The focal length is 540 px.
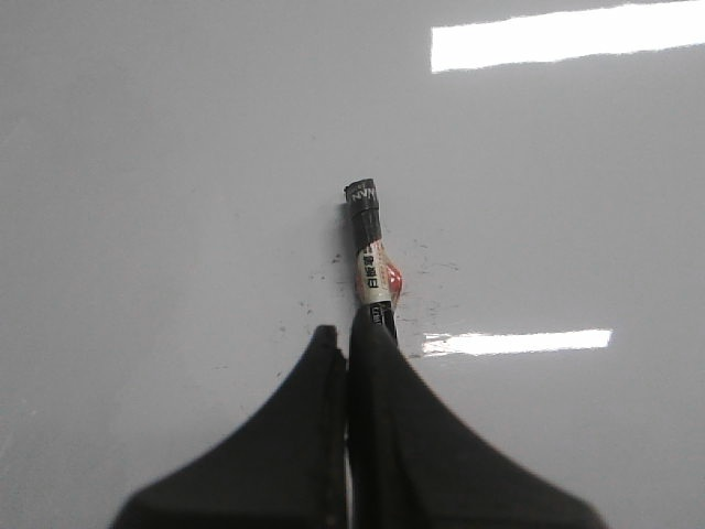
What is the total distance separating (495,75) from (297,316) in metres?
0.221

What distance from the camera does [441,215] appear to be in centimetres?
36.7

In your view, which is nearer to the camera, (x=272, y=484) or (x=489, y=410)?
(x=272, y=484)

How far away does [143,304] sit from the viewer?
1.189ft

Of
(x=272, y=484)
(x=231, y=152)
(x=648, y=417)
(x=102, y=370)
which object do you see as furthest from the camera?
(x=231, y=152)

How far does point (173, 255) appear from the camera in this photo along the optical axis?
370 mm

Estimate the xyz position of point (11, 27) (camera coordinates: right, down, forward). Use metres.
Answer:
(-0.264, -0.165, 0.420)

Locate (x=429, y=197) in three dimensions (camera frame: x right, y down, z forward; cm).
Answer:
(5.2, -2.9, 37.0)

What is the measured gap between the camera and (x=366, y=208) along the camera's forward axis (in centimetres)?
34.0

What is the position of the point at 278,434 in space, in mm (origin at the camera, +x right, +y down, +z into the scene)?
(-10, 27, 75)

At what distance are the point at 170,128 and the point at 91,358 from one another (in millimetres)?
167

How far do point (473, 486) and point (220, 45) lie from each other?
402mm

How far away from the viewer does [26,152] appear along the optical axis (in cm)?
39.4

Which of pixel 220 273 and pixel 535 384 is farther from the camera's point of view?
pixel 220 273

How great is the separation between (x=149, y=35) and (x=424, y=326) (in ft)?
0.976

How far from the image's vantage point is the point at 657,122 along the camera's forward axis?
37.4cm

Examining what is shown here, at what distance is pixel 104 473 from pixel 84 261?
0.450ft

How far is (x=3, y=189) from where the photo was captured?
388mm

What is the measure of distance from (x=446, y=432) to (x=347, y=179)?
0.308 metres

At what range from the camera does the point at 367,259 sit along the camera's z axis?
33.5 cm

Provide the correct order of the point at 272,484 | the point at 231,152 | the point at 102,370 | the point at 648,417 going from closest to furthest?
the point at 272,484 → the point at 648,417 → the point at 102,370 → the point at 231,152

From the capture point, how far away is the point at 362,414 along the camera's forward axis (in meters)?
0.099
